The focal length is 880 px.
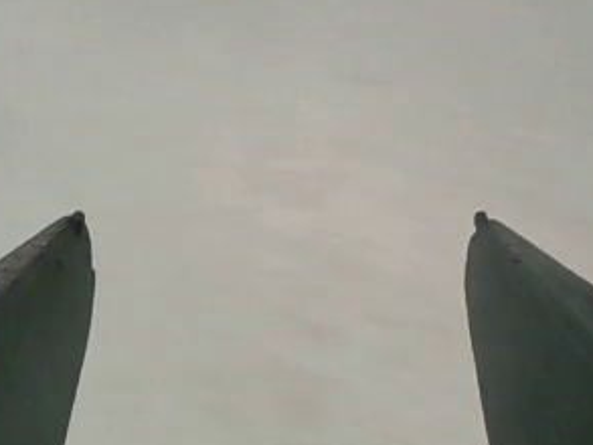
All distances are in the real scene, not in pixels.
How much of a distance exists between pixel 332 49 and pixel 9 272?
0.186 metres

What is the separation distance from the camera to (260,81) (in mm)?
301

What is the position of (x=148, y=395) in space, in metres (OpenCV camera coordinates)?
(-0.065, 0.074, 0.387)

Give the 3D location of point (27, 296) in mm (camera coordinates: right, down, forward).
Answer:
(-34, 9, 112)

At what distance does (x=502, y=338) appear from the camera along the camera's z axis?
0.126 m

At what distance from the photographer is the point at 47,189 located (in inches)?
14.47

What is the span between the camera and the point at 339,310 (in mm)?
324

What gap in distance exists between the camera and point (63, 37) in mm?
333

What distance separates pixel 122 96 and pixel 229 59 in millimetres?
52

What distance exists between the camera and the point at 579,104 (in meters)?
0.256

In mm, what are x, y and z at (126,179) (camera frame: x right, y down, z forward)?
(-68, -18, 346)

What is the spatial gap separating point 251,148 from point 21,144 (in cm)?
11.2

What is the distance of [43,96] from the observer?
0.349 m

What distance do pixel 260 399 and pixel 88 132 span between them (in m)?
0.127

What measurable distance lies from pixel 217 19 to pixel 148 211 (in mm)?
87

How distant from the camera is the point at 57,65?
0.340 meters

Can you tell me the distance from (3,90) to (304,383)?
172 millimetres

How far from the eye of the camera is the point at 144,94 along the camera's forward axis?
1.069ft
